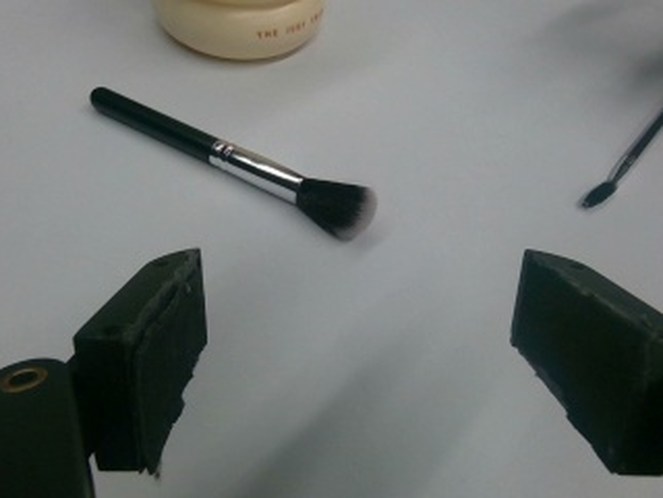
Question: The spot at pixel 81,46 farther than the spot at pixel 299,434 by?
a. 0.16 m
b. 0.04 m
c. 0.06 m
d. 0.10 m
Answer: d.

Question: Compute the depth of the spot at pixel 197,386 in camera coordinates.
a. 0.09 m
b. 0.15 m
c. 0.05 m
d. 0.03 m
Answer: b.

Question: What's the z-distance of the spot at pixel 52,287 from the camera?
a. 0.17 m
b. 0.04 m
c. 0.09 m
Answer: a.

Question: distance the spot at pixel 81,46 and the spot at pixel 52,287
a. 0.16 m
b. 0.32 m
Answer: a.

Question: what depth is the spot at pixel 583,88 at
a. 0.30 m
b. 0.19 m
Answer: a.

